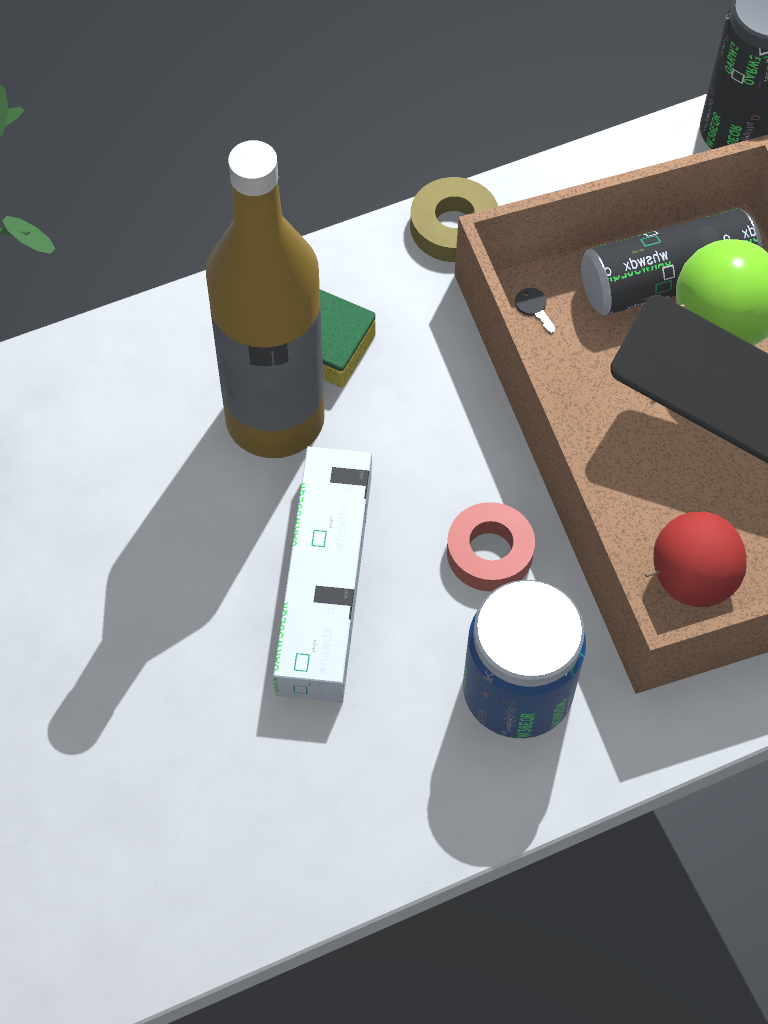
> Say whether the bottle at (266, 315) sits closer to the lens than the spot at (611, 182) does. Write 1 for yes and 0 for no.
1
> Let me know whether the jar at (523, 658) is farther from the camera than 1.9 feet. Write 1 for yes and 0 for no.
1
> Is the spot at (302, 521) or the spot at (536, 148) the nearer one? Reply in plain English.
In the depth comparison of the spot at (302, 521) and the spot at (536, 148), the closer one is the spot at (302, 521).
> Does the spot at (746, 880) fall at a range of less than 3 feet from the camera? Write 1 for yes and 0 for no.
0
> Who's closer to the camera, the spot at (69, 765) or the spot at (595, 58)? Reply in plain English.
For the spot at (69, 765) versus the spot at (595, 58), closer to the camera is the spot at (69, 765).
